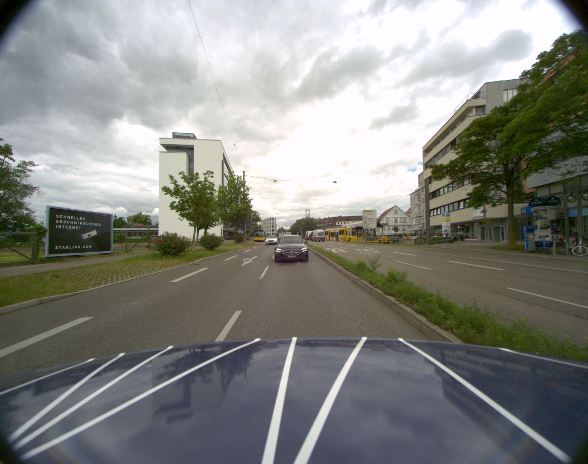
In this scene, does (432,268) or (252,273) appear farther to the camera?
(432,268)

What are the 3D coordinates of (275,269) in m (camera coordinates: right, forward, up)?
(-0.94, 10.00, -1.68)

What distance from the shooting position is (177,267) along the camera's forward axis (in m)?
10.8

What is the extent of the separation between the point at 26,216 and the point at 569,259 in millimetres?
55758

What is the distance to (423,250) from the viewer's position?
2000cm

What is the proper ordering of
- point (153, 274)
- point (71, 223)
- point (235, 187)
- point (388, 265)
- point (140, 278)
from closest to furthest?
point (140, 278), point (153, 274), point (388, 265), point (71, 223), point (235, 187)

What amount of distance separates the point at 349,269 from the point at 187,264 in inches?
362

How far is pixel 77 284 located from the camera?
7287 millimetres

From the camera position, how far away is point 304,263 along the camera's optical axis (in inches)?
444

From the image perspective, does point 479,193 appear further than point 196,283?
Yes

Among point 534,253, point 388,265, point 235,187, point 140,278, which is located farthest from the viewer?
point 235,187

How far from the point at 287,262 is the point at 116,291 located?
7.18 meters

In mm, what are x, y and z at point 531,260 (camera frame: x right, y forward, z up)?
(13645, 11924, -1533)

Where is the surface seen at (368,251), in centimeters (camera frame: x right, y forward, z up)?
(643, 1797, -153)

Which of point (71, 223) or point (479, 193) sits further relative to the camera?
point (479, 193)

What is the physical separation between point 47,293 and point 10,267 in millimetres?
8054

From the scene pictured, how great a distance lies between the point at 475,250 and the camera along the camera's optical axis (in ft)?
54.9

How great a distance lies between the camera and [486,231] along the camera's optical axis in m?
33.1

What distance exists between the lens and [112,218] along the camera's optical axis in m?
15.1

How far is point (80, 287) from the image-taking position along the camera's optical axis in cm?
686

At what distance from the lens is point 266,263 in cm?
1209

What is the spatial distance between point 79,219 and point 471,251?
28.3 meters

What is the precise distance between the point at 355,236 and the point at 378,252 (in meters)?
29.3
